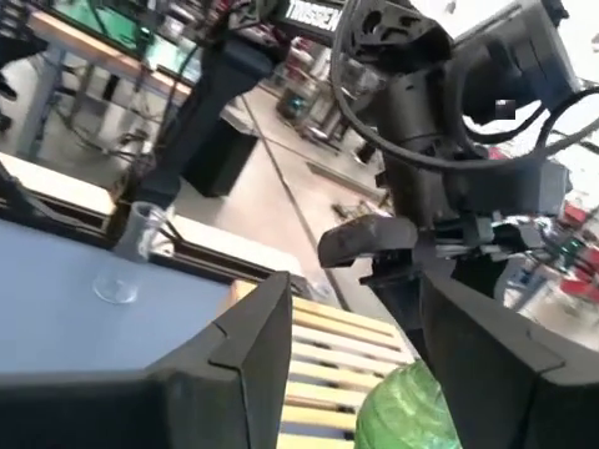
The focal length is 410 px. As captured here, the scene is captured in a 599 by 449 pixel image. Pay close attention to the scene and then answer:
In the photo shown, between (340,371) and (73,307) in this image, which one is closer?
(340,371)

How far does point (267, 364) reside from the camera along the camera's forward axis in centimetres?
7.4

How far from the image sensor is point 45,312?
0.512 metres

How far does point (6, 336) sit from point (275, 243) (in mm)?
2338

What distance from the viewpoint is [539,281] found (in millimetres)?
3251

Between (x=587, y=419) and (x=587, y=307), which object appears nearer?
(x=587, y=419)

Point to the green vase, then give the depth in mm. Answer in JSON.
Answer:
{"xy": [408, 405], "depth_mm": 271}

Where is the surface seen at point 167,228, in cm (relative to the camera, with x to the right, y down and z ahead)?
(-24.3, 0.8, 76.1)

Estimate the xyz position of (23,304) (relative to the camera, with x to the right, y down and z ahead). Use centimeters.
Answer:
(-33.6, 9.8, 50.4)

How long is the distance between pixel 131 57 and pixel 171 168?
1379 millimetres

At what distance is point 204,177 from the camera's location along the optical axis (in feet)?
9.276

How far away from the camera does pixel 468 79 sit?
0.260 meters

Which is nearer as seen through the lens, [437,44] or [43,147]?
[437,44]

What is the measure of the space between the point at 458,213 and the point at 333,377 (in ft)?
0.768

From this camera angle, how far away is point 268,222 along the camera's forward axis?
301.6cm

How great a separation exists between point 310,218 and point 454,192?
10.693 ft

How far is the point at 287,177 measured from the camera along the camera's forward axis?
4155 millimetres

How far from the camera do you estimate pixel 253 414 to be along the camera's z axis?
6.6cm
